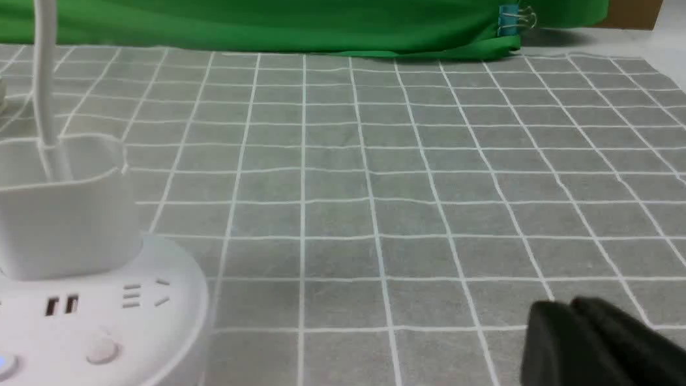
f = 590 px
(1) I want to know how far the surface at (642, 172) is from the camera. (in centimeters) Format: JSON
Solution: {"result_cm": 46.8}
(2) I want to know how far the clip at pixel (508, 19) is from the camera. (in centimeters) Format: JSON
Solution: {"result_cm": 63.3}
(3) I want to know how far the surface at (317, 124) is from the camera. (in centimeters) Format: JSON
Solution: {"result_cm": 50.8}
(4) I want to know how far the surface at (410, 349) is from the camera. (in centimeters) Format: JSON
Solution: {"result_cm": 31.1}
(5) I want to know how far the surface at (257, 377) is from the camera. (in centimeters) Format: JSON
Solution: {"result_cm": 29.3}
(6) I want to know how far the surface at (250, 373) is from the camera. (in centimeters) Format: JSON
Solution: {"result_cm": 29.5}
